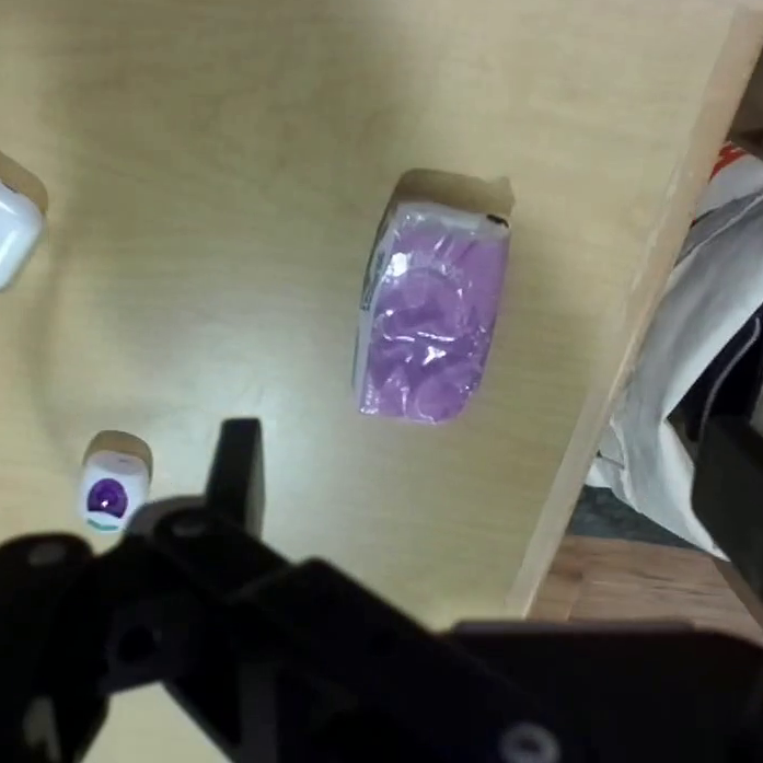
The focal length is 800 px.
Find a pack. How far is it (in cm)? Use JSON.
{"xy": [435, 318], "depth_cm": 39.6}
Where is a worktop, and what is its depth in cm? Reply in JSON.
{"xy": [207, 73], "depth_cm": 36.7}
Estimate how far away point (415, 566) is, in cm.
49.7
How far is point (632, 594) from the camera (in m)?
1.509
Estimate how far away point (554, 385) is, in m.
0.439
